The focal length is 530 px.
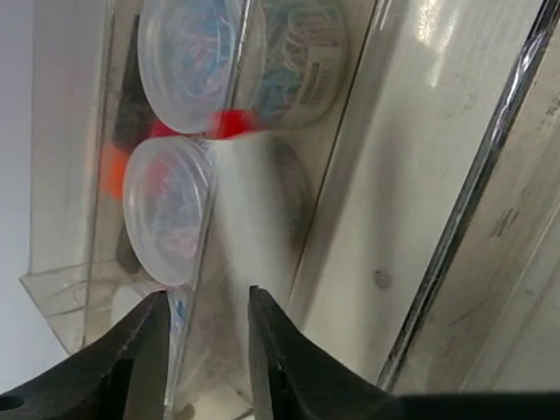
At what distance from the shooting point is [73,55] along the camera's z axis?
1.137 ft

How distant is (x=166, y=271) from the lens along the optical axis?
21.7cm

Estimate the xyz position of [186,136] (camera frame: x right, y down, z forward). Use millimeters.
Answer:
(-35, -27, 197)

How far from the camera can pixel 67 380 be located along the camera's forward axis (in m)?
0.082

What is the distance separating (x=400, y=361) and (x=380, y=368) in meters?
0.081

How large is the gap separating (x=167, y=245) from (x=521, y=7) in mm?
146

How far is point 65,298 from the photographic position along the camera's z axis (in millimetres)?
312

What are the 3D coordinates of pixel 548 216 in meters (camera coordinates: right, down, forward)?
(0.077, 0.002, 0.161)

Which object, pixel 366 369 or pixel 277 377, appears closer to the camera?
pixel 277 377

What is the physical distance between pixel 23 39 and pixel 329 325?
0.255 m

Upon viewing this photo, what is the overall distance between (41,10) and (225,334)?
0.237 meters

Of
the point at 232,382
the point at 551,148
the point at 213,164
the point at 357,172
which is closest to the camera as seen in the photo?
the point at 551,148

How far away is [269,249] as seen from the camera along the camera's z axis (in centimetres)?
20.8

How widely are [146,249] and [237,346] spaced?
57mm

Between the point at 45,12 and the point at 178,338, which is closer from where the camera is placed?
the point at 178,338

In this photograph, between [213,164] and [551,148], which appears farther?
[213,164]

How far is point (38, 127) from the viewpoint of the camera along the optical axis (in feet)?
1.159

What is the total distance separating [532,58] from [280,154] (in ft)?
0.349

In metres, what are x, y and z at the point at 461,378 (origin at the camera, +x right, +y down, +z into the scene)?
(0.061, 0.057, 0.184)

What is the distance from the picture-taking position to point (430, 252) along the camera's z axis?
7.48 inches

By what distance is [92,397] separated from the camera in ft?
0.238

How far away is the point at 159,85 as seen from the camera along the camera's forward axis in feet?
0.648

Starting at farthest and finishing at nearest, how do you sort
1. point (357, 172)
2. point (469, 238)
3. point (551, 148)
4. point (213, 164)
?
point (357, 172) → point (213, 164) → point (551, 148) → point (469, 238)
